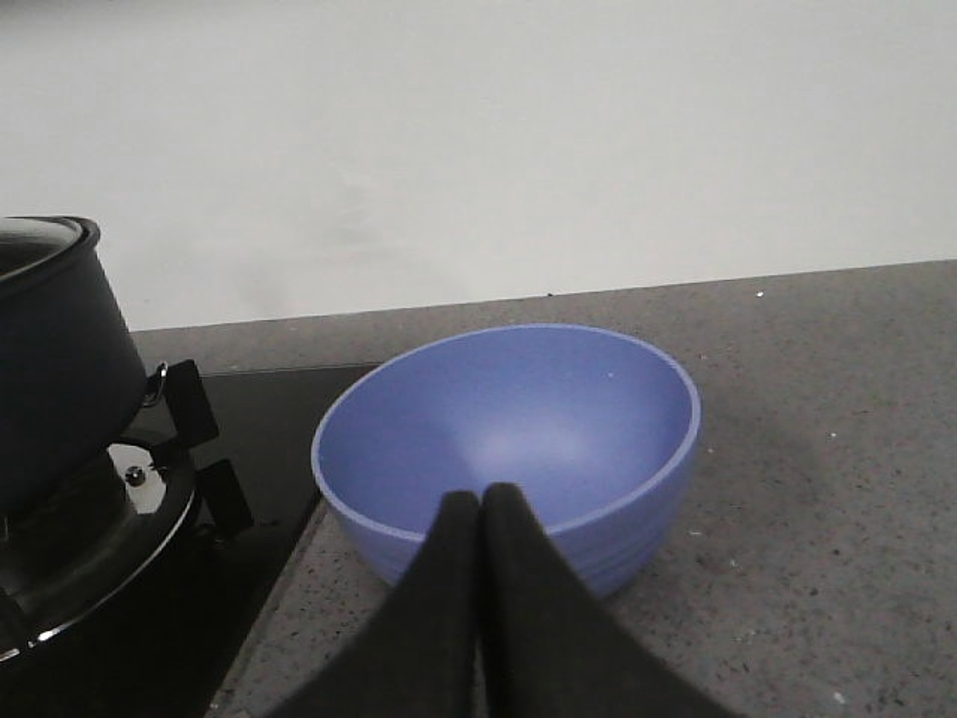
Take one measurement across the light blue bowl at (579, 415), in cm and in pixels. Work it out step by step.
True span ≈ 13.9 cm
Edge pixels: (313, 444), (689, 465)
Span in the image = √((689 - 313)² + (465 - 444)²) = 377 px
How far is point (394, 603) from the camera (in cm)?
8.0
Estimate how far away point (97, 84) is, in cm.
55.0
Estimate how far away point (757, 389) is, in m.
0.402
